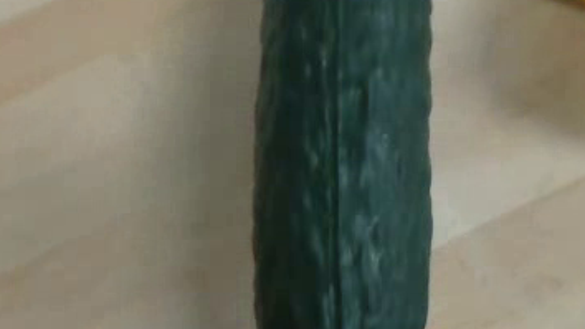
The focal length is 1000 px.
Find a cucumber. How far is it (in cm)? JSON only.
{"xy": [346, 131], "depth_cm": 17.1}
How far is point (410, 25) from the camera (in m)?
0.180
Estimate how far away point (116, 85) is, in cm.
29.1
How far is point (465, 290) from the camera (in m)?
0.272
